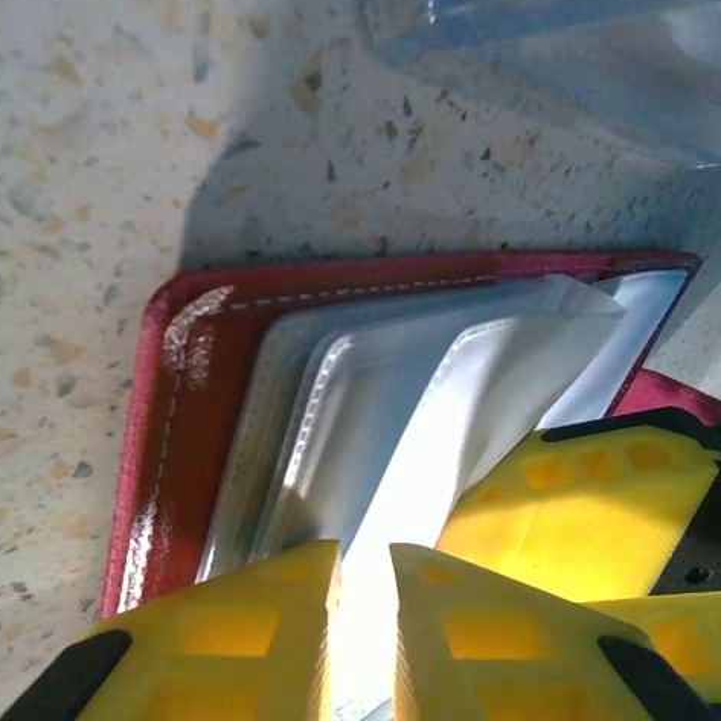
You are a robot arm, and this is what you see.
Relative to the end effector, the card holder located at (x=180, y=433) falls on the left.
From where the picture was taken, the card holder located at (x=180, y=433) is about 3 in away.
